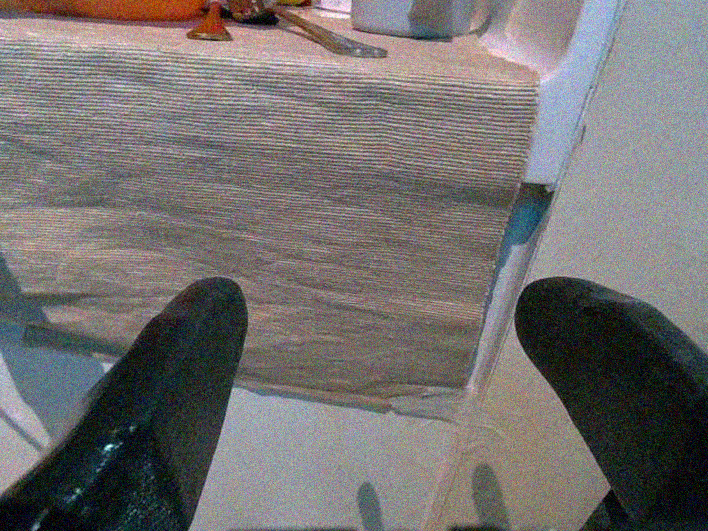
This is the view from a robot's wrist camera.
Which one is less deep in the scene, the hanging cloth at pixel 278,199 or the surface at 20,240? the hanging cloth at pixel 278,199
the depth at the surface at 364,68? ~15.2 centimeters
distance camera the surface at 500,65 ~15.9 centimeters
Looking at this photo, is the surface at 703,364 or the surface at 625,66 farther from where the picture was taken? the surface at 625,66
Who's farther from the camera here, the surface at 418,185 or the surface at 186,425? the surface at 418,185
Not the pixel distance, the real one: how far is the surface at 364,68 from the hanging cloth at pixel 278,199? ~6.1 centimeters
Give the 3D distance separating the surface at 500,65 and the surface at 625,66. ~4.0 centimeters
